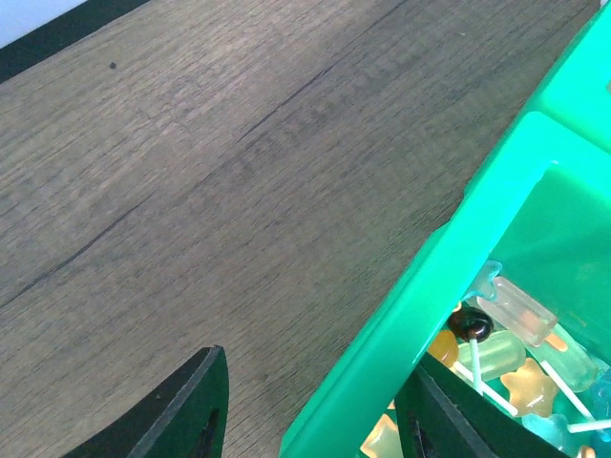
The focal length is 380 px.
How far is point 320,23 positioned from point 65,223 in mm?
147

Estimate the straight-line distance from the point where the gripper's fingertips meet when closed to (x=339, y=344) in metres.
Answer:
0.055

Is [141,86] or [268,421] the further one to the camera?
[141,86]

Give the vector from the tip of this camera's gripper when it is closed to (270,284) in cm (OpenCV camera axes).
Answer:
(-1.6, -1.3, 5.7)

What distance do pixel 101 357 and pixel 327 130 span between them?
0.433 ft

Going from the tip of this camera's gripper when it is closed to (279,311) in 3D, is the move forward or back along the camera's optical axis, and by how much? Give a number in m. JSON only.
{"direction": "forward", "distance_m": 0.055}

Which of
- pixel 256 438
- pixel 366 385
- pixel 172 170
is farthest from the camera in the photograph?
pixel 172 170

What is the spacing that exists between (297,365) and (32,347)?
0.343ft

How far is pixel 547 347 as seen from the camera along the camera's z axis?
138mm

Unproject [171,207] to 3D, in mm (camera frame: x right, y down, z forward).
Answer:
(-59, -11, 158)

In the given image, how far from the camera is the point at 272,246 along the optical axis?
0.155m

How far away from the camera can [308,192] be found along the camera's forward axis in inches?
6.32

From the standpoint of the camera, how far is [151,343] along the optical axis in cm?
14.7

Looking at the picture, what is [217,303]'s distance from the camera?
15.0 centimetres

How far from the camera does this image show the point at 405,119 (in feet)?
0.552

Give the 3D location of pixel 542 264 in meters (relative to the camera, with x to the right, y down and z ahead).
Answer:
(0.073, 0.010, 0.115)

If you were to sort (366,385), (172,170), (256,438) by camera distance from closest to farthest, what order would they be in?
(366,385)
(256,438)
(172,170)

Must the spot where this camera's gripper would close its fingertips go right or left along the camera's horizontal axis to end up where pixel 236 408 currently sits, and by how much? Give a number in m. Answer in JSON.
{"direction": "left", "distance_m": 0.029}

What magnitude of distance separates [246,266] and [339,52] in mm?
108

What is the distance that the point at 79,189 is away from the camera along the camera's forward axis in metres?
0.159

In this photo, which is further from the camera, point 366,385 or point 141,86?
point 141,86

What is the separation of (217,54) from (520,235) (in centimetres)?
14.9

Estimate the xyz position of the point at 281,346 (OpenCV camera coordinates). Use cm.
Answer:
(-1.1, 4.5, 14.7)

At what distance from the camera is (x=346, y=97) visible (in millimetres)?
170

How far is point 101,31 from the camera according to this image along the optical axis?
17.6 cm

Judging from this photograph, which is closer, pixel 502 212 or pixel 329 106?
pixel 502 212

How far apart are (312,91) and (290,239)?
7.0 centimetres
